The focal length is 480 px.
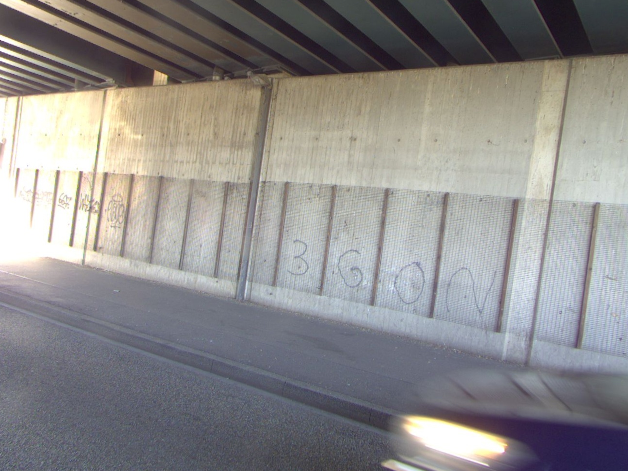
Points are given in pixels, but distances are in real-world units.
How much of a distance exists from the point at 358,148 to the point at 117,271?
697cm

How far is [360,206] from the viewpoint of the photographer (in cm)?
870

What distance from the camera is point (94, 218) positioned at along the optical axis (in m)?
12.6

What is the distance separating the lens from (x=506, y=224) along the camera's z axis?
24.5ft

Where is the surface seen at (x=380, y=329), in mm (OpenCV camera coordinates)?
(1157, 1583, 8322)

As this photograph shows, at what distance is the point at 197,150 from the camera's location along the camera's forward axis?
1084cm

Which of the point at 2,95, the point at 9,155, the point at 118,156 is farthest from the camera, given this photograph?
the point at 2,95

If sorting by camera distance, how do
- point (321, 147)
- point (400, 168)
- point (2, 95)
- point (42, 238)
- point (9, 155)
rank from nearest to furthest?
point (400, 168) → point (321, 147) → point (42, 238) → point (9, 155) → point (2, 95)

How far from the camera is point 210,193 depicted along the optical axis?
10.6 metres

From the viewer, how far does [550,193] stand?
7.24 metres

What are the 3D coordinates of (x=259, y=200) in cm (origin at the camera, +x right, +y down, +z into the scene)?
(-113, -68, 990)

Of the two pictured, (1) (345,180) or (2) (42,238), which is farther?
(2) (42,238)

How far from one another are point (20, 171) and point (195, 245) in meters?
7.74

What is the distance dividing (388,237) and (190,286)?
4.77 meters

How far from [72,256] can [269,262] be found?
656 cm

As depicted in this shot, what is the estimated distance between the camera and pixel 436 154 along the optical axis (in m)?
8.11

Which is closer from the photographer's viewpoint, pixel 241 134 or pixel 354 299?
pixel 354 299

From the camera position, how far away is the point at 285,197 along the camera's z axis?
9.48 meters

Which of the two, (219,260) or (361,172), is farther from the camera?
(219,260)

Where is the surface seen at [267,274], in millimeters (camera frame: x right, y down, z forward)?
(-936, 771, 9607)

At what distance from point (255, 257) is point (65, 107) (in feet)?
26.2

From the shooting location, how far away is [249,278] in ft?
32.4

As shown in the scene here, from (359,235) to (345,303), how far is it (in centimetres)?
121
